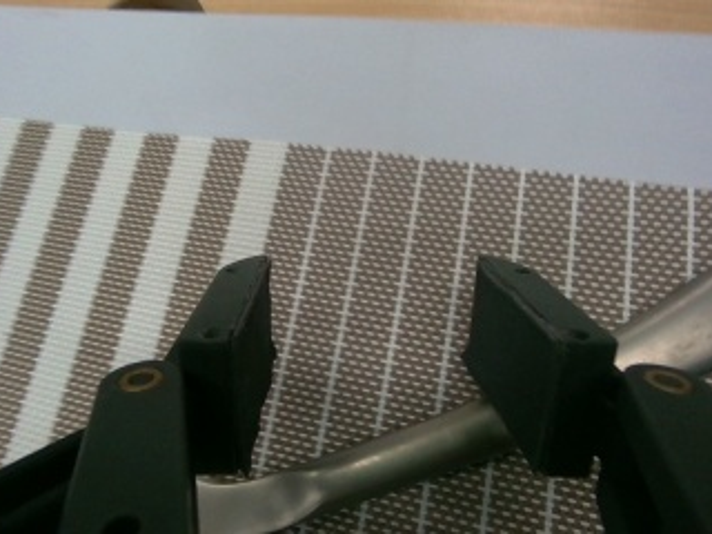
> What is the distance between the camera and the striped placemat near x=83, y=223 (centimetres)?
About 13.7 centimetres
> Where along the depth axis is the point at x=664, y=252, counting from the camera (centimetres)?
About 11.7 centimetres
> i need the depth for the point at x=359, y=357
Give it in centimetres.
About 11.7 centimetres
